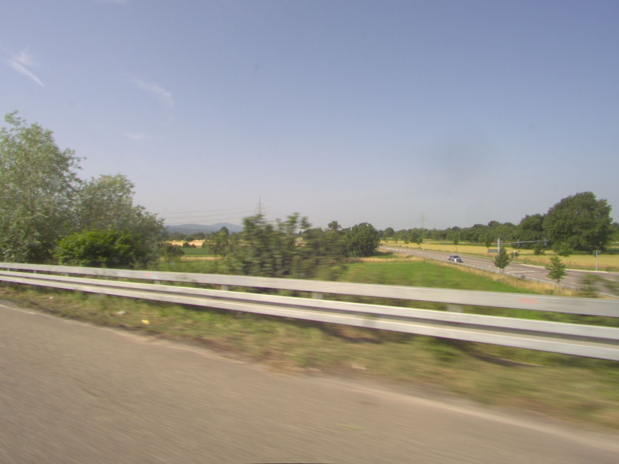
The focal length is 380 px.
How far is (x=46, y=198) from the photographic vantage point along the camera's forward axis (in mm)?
16162

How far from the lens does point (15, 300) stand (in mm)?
10416

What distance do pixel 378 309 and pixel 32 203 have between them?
17.0m

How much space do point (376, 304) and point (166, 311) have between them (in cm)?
426

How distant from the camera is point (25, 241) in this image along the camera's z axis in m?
15.5

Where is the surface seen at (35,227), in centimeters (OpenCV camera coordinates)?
(-1215, -18, 1625)

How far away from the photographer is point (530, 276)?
65429 mm

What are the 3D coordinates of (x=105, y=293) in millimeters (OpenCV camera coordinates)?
(-4703, 1367, 8500)

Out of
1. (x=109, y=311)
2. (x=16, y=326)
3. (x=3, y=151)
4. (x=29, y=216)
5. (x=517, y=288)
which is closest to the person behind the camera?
(x=16, y=326)

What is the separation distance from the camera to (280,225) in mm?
10584

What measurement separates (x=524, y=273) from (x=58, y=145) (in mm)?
72956

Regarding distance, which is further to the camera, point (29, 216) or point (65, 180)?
point (65, 180)

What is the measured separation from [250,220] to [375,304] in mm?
3561

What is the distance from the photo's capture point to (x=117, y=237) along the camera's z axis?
17184 millimetres

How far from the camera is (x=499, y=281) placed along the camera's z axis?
186 ft

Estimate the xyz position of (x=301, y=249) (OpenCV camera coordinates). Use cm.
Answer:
(-23, 46, 1049)

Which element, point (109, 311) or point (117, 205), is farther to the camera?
point (117, 205)

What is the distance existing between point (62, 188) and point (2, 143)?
2.92 meters

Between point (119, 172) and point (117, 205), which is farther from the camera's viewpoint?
point (119, 172)

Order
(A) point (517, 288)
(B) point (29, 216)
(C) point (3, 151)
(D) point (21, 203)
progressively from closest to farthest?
(B) point (29, 216) → (D) point (21, 203) → (C) point (3, 151) → (A) point (517, 288)

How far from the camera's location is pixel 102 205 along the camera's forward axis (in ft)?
64.0

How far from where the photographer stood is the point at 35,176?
62.8 feet

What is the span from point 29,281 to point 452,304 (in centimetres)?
1155
